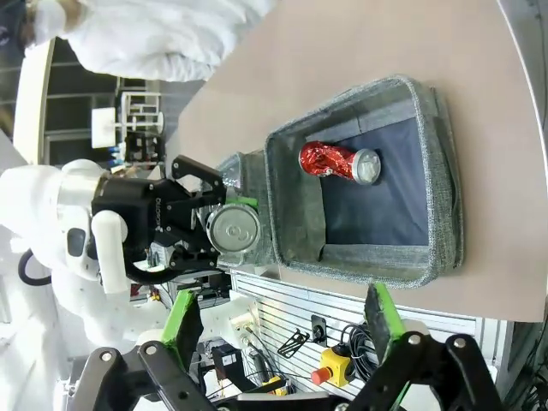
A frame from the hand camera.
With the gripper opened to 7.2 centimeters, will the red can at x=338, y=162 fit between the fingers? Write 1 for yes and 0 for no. 1
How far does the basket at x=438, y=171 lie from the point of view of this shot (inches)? About 11.2 inches
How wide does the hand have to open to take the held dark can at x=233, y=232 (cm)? About 6.0 centimeters
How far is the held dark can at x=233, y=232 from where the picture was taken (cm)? About 33.7 centimeters
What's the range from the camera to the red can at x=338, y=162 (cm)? About 41.7 centimeters
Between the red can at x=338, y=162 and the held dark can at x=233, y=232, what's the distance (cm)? About 17.9 centimeters
